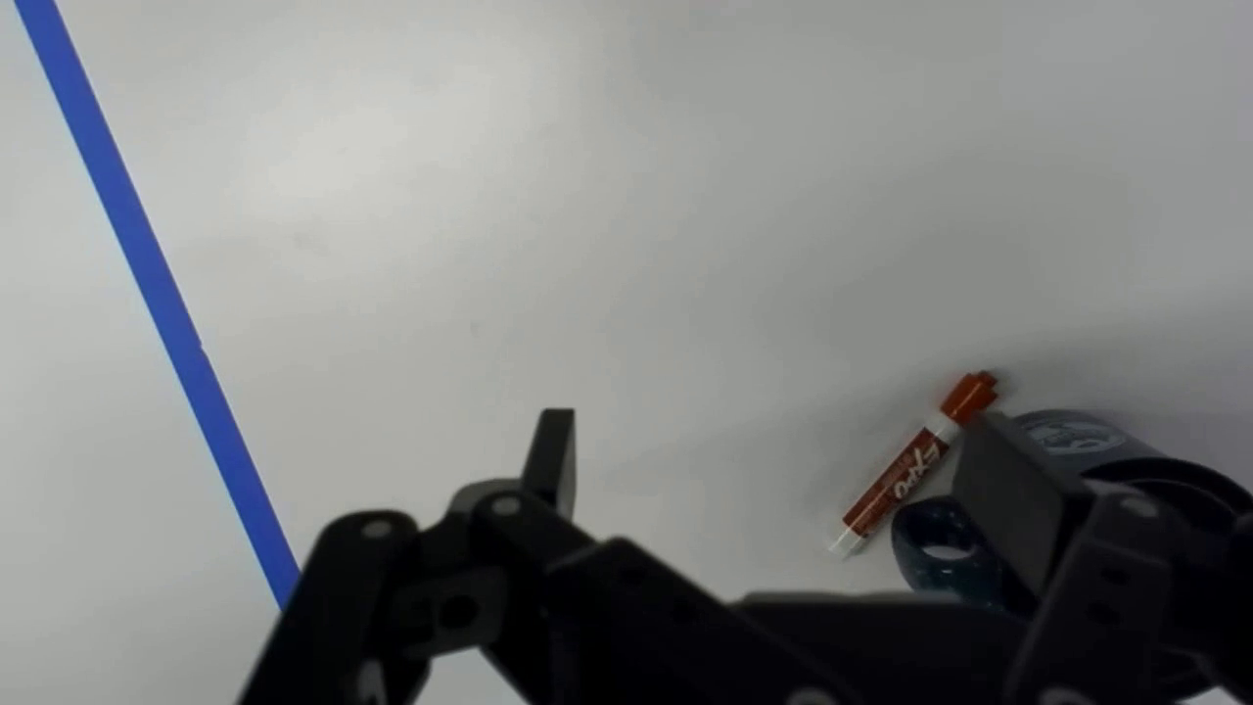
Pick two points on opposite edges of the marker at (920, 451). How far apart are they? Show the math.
Real span ≈ 12.1 cm
Edges: (833, 549), (991, 374)
Apparent span = √((991 − 833)² + (549 − 374)²) = 236 px
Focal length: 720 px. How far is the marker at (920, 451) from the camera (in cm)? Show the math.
Distance = focal length × real span / apparent span = 720 × 12.1 / 236 = 36.9 cm
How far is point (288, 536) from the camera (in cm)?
44.3
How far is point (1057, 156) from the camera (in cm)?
33.9
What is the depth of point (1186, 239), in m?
0.338
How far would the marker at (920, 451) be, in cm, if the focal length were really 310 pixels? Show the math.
Distance = focal length × real span / apparent span = 310 × 12.1 / 236 = 15.9 cm
